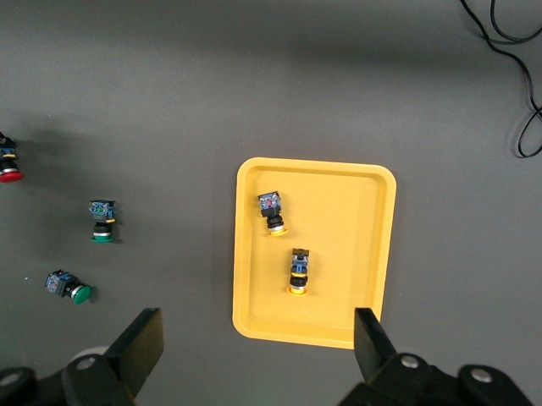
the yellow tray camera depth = 58 centimetres
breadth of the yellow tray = 27 centimetres
